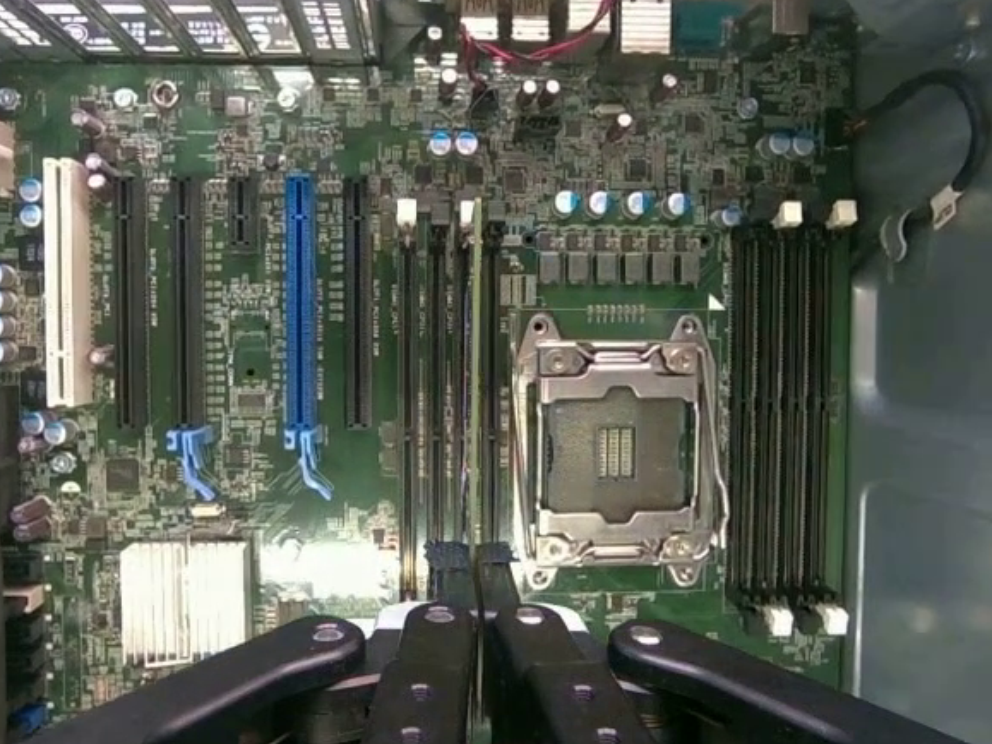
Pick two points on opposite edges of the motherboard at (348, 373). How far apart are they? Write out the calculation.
Real span ≈ 30.9 cm
Opposite edges: (20, 387), (846, 353)
Apparent span = sqrt((846 - 20)^2 + (387 - 353)^2) = 827 px
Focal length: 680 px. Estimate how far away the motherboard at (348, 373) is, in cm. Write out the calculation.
Depth = focal length * real span / apparent span = 680 * 30.9 / 827 = 25.4 cm
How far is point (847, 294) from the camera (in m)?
0.258
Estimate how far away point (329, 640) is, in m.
0.098
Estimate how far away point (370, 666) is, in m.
0.099
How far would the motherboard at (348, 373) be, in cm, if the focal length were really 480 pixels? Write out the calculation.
Depth = focal length * real span / apparent span = 480 * 30.9 / 827 = 17.9 cm
